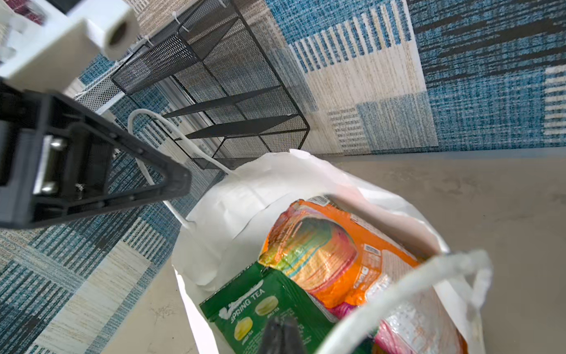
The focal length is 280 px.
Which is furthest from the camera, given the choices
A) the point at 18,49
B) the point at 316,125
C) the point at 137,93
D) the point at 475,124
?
the point at 137,93

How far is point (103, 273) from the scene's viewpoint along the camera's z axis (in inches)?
27.31

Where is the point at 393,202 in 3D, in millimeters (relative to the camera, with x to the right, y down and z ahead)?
(76, 17, 193)

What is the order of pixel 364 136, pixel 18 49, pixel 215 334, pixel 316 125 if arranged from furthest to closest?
pixel 316 125 > pixel 364 136 > pixel 215 334 > pixel 18 49

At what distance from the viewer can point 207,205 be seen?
0.283 metres

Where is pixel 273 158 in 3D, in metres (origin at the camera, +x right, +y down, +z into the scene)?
(-0.009, -0.016, 0.256)

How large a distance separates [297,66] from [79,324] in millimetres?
754

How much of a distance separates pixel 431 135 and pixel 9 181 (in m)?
0.559

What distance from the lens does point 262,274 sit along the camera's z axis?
0.772 ft

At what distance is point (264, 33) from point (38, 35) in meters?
0.432

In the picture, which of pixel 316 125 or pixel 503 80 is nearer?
pixel 503 80

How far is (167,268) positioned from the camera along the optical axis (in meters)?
0.699

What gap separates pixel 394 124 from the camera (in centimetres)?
53.5

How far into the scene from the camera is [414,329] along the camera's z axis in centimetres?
16.2

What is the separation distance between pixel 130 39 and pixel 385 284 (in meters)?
0.235

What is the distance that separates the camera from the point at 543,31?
1.114 feet

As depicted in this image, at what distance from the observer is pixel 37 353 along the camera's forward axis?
60.2cm

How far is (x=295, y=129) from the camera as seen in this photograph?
0.633 meters

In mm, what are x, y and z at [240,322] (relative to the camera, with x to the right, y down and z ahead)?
(-33, 104, 211)

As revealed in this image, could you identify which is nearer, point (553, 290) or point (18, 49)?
point (18, 49)

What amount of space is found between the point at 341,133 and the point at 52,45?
20.81 inches

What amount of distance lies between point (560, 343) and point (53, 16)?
47.8 cm

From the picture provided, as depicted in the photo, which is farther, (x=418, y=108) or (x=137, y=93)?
(x=137, y=93)
